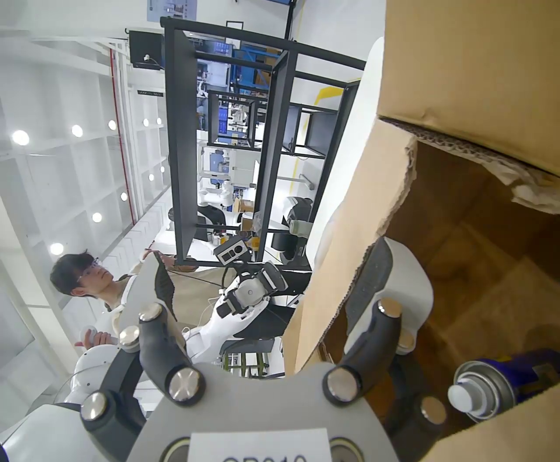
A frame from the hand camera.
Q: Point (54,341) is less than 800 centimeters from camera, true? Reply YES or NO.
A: YES
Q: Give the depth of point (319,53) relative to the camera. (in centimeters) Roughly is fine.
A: About 59 centimeters
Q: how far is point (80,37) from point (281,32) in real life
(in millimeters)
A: About 2981 millimeters
